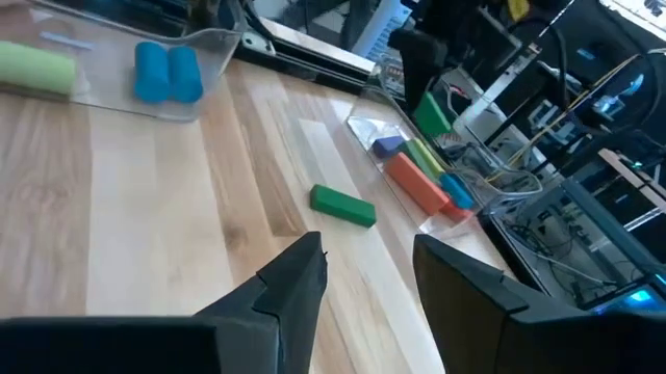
<question>Up or down, in the image from the gripper's camera, to point the fingers at the green cylinder located at (x=35, y=69)?</question>
<answer>up</answer>
<question>How far to the left or right of where the gripper is pointing is the green cylinder located at (x=35, y=69)? Use mm.</question>
<answer>232 mm to the left</answer>
<question>Within 50 mm, is the end effector aimed at the blue block located at (x=385, y=145)?</question>
<answer>no</answer>
<question>Robot self-check: advance 300 mm in gripper direction; still short of the green cylinder located at (x=35, y=69)?</question>
<answer>no</answer>
